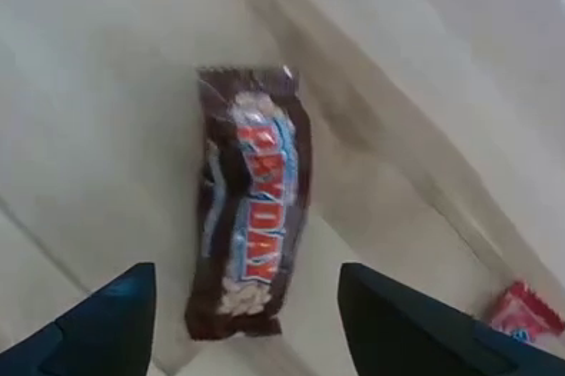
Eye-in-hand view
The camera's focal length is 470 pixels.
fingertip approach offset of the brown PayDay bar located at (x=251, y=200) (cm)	4.9
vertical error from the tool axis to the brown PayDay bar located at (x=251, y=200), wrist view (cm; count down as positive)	-0.6
